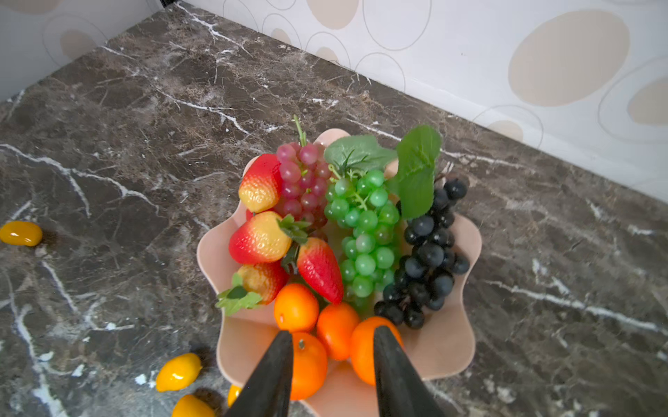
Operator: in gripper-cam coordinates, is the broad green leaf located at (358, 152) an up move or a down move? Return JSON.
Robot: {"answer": "up"}
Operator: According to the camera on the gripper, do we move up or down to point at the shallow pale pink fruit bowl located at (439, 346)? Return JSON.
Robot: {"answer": "down"}
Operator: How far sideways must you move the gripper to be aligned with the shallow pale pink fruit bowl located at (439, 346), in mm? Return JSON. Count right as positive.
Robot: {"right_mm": 86}
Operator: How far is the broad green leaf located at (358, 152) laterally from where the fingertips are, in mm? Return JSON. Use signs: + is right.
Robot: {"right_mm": 28}
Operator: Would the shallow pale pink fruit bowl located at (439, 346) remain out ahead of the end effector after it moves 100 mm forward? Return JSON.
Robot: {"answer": false}
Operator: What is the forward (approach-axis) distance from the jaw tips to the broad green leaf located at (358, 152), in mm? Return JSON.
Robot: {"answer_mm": 173}
